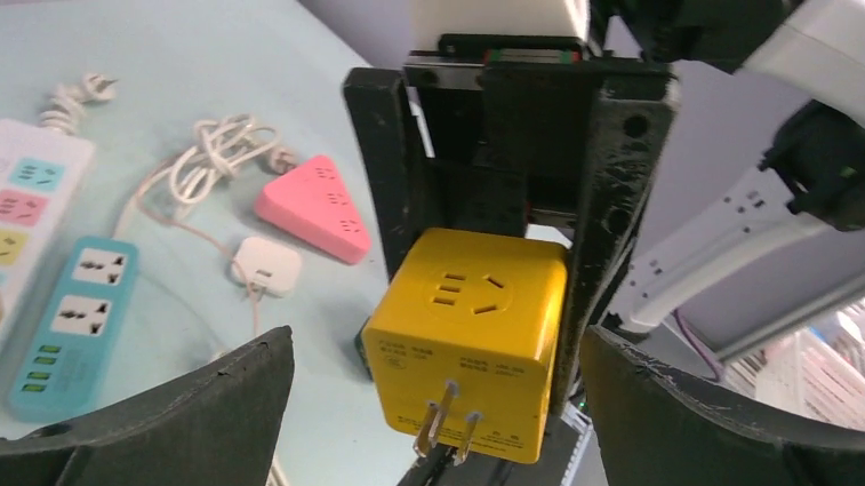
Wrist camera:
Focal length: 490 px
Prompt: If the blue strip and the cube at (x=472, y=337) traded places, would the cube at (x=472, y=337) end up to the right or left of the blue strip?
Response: Left.

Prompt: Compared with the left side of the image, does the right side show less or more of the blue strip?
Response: Less.

